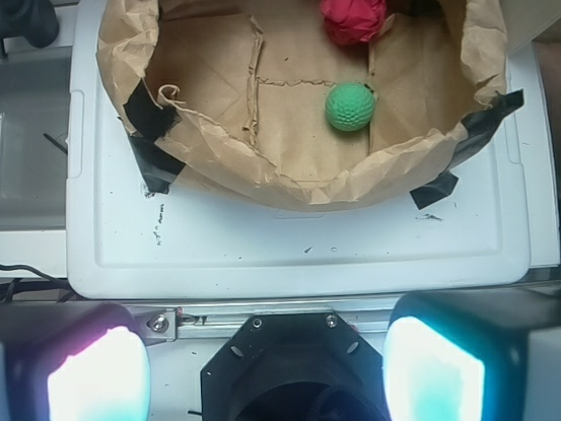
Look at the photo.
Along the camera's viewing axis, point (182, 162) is 19.9 cm out.
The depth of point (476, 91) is 20.7 cm.
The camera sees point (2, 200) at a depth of 33.4 cm.
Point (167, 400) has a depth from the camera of 27.9 cm.
